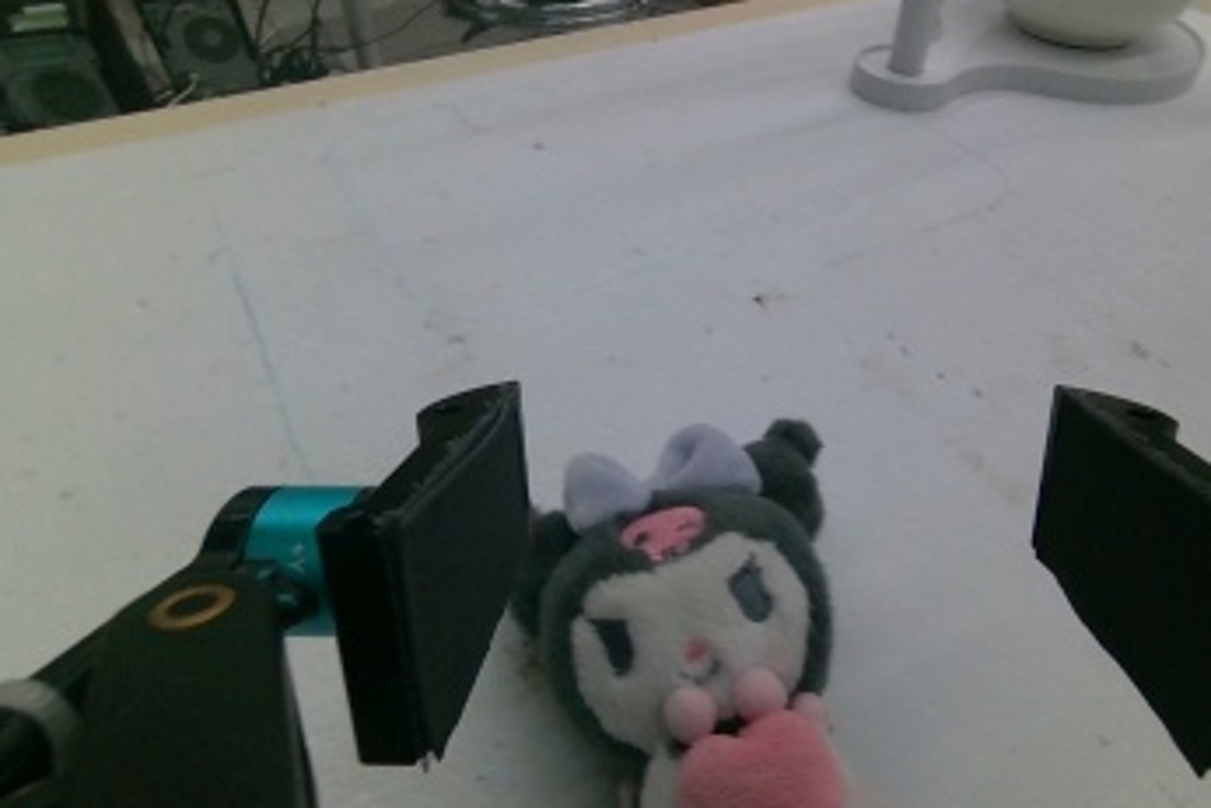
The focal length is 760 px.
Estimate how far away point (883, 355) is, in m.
0.277
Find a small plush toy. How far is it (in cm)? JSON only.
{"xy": [670, 599], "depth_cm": 14.5}
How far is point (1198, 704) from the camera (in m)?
0.074
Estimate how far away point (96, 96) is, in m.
1.200
